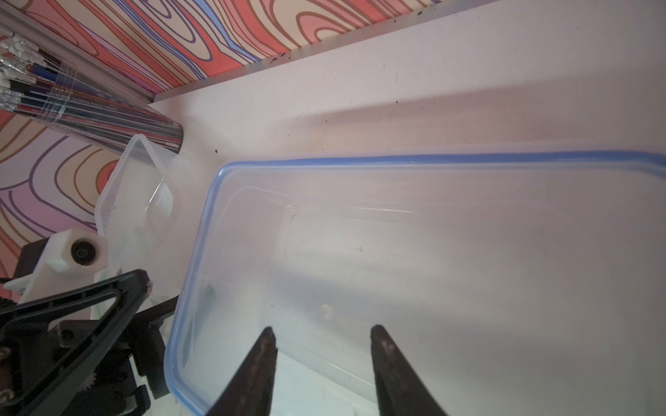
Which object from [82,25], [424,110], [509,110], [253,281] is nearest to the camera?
[509,110]

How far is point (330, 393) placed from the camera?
185mm

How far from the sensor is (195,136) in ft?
1.26

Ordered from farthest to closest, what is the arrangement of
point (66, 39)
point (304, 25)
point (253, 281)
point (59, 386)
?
1. point (66, 39)
2. point (304, 25)
3. point (253, 281)
4. point (59, 386)

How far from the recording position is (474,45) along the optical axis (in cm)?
19.4

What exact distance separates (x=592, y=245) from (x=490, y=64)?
13.7 cm

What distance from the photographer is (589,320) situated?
0.419 ft

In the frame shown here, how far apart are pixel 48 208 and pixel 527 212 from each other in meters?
0.71

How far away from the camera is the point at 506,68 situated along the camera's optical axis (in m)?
0.18

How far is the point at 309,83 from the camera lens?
28.0cm

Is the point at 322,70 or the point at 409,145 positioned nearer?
the point at 409,145

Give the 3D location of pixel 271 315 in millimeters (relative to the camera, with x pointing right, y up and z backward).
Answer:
(-50, -99, -229)

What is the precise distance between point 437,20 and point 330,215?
0.645 ft

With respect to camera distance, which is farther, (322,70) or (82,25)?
(82,25)

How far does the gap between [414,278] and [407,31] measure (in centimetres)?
21.9

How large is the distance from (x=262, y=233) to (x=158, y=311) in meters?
0.11

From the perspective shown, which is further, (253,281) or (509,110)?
(253,281)

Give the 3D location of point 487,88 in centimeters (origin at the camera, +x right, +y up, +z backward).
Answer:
(12.9, 8.7, -18.1)

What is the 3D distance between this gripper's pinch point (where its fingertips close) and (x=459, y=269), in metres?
0.12

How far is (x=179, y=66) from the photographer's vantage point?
1.407 feet

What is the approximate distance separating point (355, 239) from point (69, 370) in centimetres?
19.5

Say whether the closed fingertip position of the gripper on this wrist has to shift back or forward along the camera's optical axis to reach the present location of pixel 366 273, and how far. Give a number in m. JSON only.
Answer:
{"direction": "forward", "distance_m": 0.098}

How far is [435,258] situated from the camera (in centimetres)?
17.1

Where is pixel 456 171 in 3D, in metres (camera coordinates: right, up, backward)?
(0.103, 0.026, -0.177)

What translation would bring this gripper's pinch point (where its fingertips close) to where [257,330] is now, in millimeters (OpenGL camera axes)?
(-65, -64, -137)

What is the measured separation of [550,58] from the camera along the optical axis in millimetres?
165

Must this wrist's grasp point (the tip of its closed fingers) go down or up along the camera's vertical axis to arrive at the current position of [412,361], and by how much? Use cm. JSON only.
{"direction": "down", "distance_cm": 5.0}
